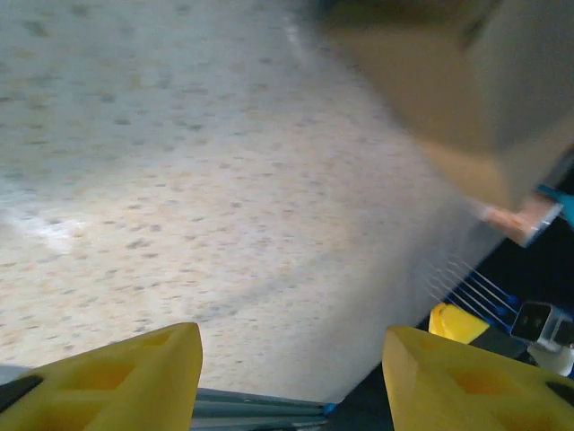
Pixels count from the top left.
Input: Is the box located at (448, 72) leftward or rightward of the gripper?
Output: right
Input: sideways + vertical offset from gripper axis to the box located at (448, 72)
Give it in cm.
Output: right 5.2 centimetres; up 6.3 centimetres
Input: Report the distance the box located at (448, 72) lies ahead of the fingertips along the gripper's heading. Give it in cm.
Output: 5.9 centimetres
